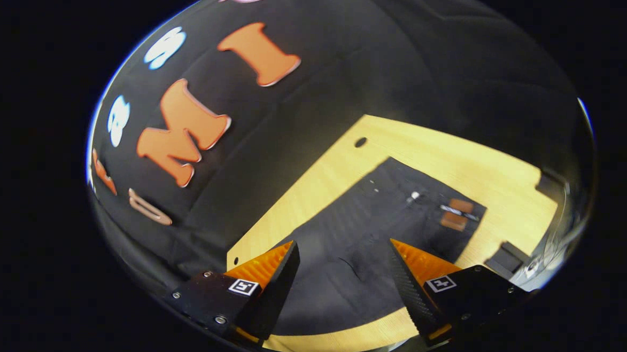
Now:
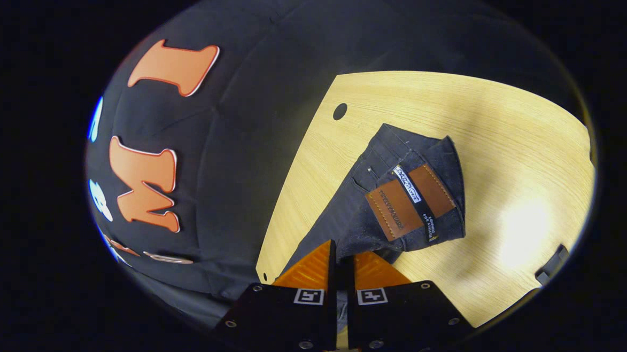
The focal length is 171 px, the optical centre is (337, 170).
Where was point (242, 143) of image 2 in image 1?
[281, 139]
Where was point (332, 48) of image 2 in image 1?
[373, 92]
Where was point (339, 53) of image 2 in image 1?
[376, 98]
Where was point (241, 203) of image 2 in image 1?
[252, 187]
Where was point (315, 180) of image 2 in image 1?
[332, 181]
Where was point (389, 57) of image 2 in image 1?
[410, 111]
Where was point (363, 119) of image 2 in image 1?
[381, 148]
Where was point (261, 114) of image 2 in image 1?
[305, 123]
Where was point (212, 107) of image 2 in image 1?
[273, 102]
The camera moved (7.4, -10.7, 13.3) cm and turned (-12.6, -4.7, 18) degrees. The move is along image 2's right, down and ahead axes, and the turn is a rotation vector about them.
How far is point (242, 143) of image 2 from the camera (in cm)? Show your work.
Match in image 1: (281, 139)
Lens distortion: too large to triangulate
Depth by eye ≈ 46.5 cm
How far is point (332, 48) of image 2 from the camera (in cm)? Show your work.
Match in image 1: (373, 92)
Lens distortion: too large to triangulate
Depth by eye ≈ 43.3 cm
